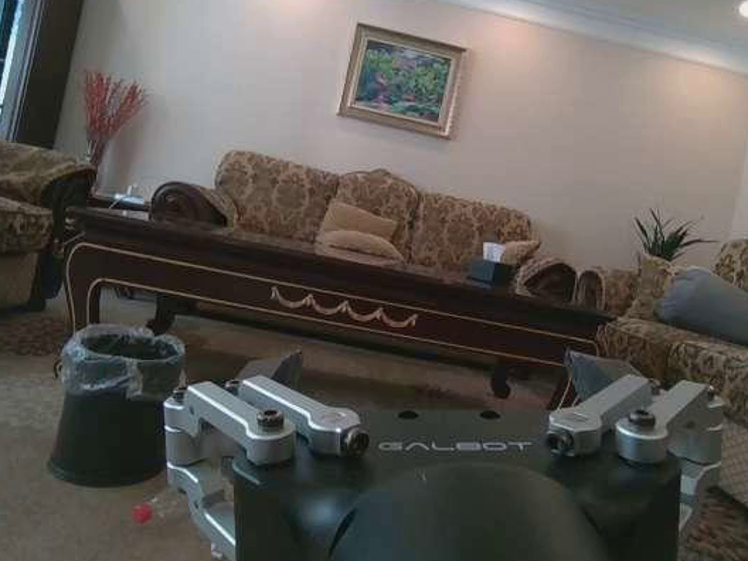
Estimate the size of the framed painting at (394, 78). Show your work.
True size ≈ 77.7 cm
Endpoints: (349, 69), (457, 92)
Apparent size = sqrt((457 - 349)^2 + (92 - 69)^2) = 110 px
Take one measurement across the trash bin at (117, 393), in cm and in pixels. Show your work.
True size ≈ 35.1 cm
Endpoints: (107, 485), (126, 327)
Apparent size = sqrt((126 - 107)^2 + (485 - 327)^2) = 159 px
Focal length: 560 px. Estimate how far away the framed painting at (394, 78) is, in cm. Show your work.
Distance from the camera = focal length * true size / apparent size = 560 * 77.7 / 110 = 395.6 cm
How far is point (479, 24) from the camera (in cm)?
397.7
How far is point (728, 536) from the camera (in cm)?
147.7
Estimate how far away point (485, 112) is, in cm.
397.7
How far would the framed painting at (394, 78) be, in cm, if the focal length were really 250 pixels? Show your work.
Distance from the camera = focal length * true size / apparent size = 250 * 77.7 / 110 = 176.6 cm
